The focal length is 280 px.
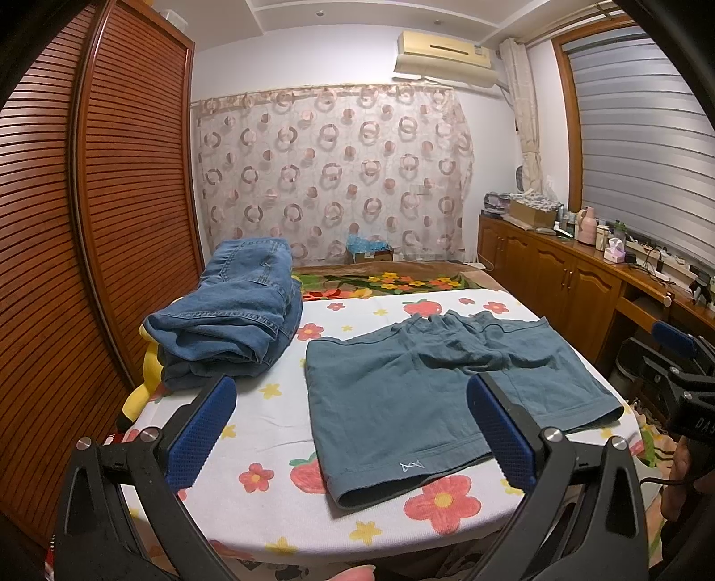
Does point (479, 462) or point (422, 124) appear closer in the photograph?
point (479, 462)

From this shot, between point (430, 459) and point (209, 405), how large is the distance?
8.20 inches

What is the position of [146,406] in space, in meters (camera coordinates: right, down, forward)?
(-0.274, 0.138, 0.279)

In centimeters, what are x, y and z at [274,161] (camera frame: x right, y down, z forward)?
(-57.3, -105.2, 182.8)

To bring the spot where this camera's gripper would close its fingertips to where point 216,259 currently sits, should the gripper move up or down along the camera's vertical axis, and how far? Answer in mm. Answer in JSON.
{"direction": "up", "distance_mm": 109}

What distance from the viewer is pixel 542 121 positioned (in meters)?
1.419

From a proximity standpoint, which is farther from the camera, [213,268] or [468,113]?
[468,113]

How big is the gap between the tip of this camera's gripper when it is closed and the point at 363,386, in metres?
0.201

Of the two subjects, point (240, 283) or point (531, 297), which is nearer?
point (240, 283)

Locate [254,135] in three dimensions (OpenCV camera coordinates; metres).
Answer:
(-0.723, -1.261, 1.728)

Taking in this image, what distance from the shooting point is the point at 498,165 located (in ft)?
6.229

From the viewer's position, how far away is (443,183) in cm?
196.7

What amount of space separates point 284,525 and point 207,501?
3.01 inches

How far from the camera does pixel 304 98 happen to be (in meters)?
1.650

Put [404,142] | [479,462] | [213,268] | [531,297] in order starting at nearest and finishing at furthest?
[479,462], [213,268], [531,297], [404,142]

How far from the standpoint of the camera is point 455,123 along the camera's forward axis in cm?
176.2

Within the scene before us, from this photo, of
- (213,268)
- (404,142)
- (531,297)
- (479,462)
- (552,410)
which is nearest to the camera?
(479,462)

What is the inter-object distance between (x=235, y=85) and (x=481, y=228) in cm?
234.5

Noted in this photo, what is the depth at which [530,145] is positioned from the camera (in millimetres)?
1565

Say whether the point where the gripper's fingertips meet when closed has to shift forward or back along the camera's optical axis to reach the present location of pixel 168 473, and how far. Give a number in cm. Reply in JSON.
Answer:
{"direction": "back", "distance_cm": 7.7}

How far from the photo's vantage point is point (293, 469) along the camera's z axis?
0.224 meters

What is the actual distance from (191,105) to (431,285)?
7.509 feet

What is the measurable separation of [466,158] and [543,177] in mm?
653

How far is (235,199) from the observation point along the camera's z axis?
190.6 cm

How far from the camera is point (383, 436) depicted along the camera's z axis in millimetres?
253

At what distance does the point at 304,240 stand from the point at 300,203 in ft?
0.952

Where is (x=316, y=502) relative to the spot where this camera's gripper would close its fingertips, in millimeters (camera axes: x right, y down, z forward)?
(-30, 135, 61)
